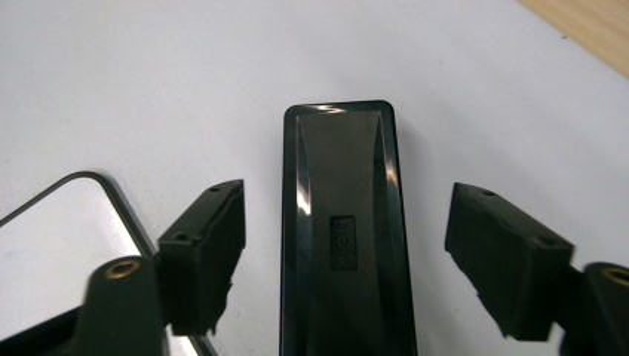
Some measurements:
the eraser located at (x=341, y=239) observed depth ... 0.125 meters
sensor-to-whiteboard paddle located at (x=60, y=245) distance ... 0.163 meters
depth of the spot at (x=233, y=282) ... 0.152 meters
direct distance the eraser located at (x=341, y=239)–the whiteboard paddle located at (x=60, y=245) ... 0.146 meters
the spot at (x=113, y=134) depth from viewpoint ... 0.185 meters
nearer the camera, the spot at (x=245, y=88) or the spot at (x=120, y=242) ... the spot at (x=120, y=242)
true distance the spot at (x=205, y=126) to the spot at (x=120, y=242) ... 0.074 meters
